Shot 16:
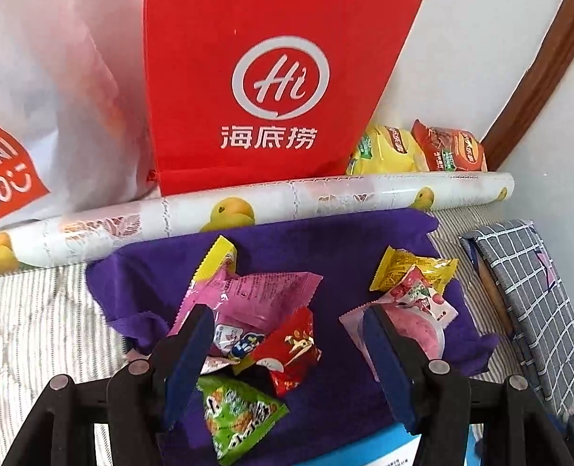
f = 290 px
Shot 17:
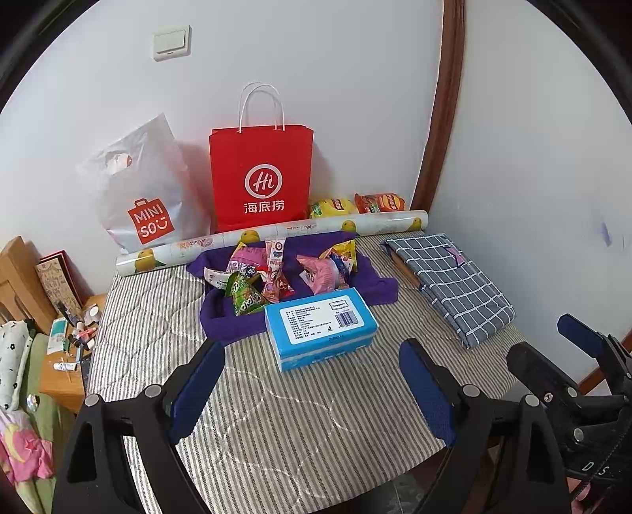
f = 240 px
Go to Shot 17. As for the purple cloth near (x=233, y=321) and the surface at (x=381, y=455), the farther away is the purple cloth near (x=233, y=321).
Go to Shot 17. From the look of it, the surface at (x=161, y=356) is 0.33 m from the camera.
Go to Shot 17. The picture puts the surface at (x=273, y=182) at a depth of 0.52 m.
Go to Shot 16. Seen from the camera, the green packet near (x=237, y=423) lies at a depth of 0.16 m.
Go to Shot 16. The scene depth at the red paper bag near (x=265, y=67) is 0.21 m.
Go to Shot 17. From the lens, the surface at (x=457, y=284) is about 0.50 m away.
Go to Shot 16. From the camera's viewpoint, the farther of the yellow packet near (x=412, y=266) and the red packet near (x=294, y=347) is the yellow packet.
